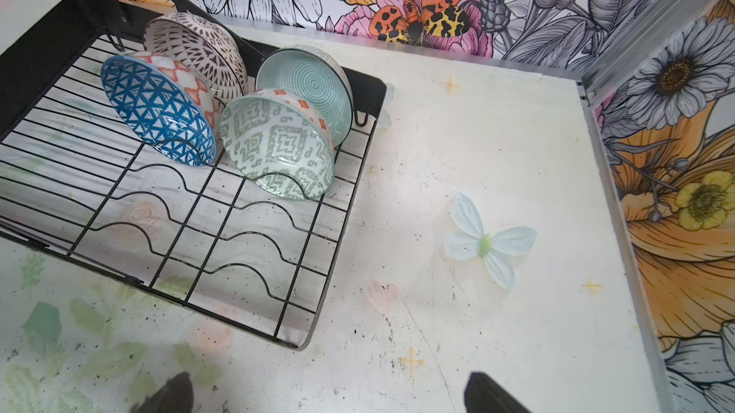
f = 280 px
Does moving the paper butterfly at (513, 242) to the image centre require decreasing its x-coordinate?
yes
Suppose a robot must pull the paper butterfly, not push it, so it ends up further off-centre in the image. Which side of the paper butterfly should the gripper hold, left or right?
right
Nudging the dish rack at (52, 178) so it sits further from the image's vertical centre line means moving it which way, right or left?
left
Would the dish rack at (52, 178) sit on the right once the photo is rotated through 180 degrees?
yes
